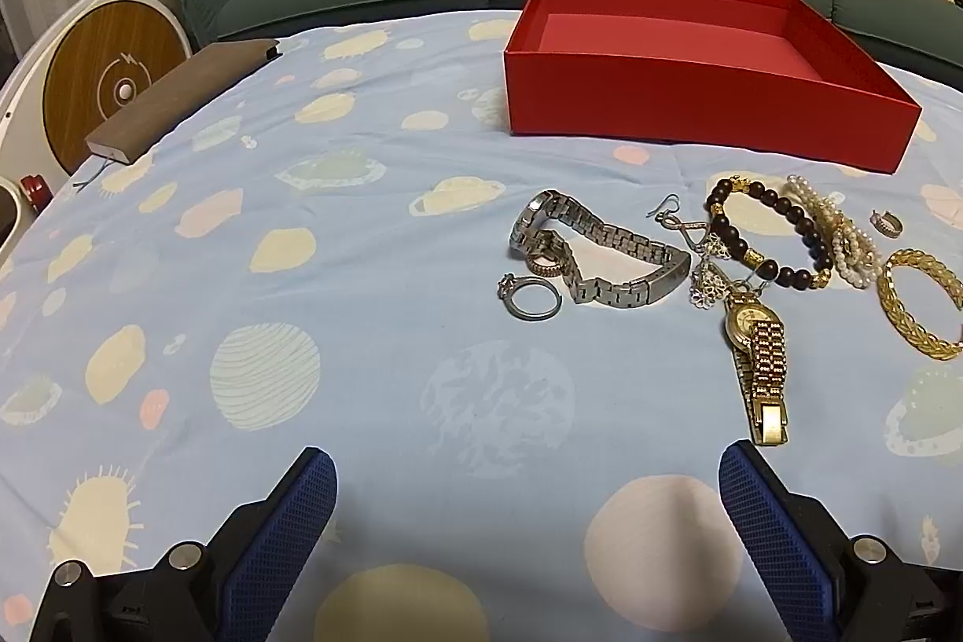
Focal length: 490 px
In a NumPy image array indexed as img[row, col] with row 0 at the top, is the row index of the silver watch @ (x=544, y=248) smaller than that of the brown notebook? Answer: No
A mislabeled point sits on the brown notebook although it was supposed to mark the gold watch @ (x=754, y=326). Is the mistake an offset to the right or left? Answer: Left
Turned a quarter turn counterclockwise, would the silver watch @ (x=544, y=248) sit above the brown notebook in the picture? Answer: Yes
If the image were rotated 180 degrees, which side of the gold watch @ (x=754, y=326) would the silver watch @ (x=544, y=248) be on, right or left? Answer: Right
